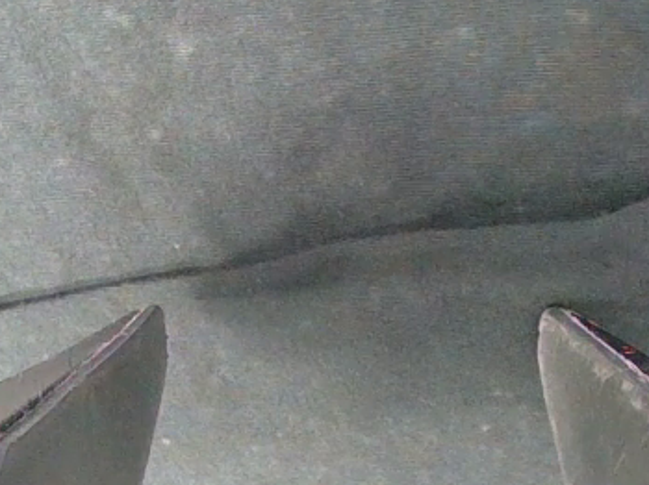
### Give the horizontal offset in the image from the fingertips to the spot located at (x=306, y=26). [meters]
left by 0.008 m

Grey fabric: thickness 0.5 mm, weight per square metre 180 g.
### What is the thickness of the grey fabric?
The grey fabric is 0.5 mm thick.

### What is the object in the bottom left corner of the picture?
A gripper finger

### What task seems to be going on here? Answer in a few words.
Possibly handling or smoothing fabric

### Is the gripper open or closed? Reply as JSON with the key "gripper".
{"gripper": "open"}

